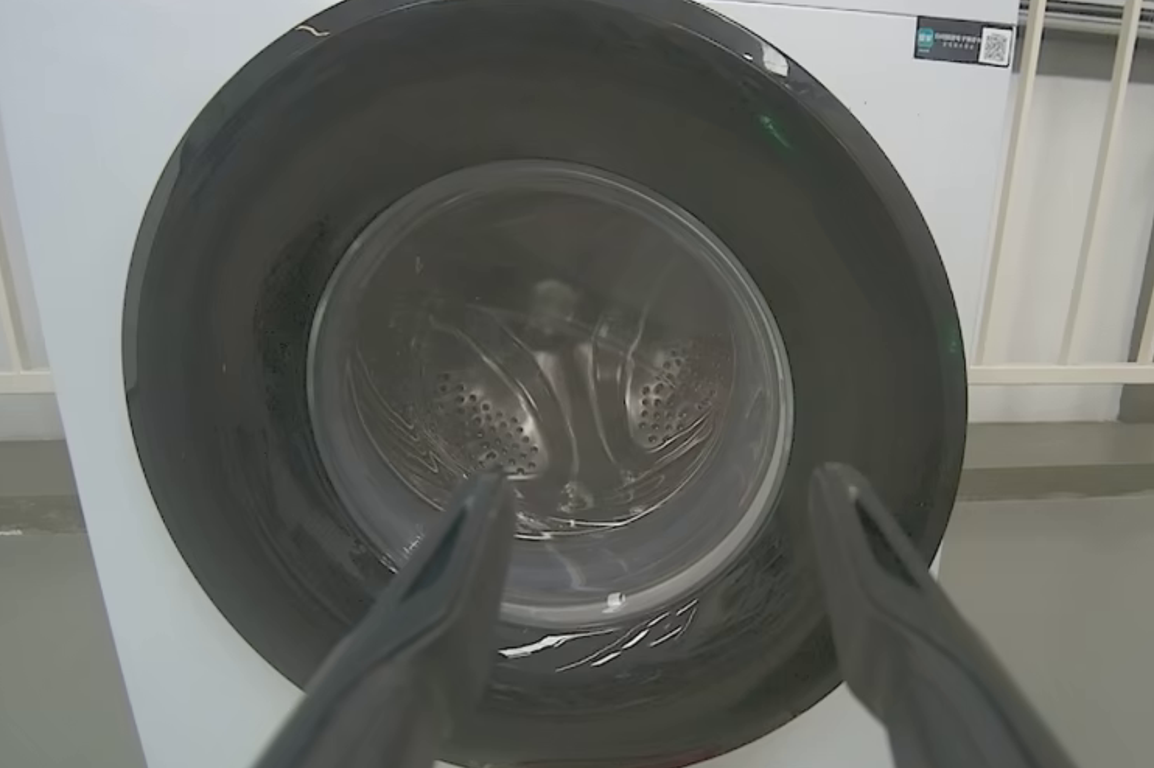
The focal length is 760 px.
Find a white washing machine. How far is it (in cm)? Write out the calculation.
Position in the image: (504, 100)
Edge pixels: (47, 345), (969, 345)
Apparent span = 969 − 47 = 922 px
Real span ≈ 54.1 cm
Depth = focal length × real span ÷ apparent span = 760 × 54.1 ÷ 922 = 44.6 cm
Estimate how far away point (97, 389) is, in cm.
45.5
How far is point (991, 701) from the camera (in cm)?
6.7
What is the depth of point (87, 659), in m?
0.93
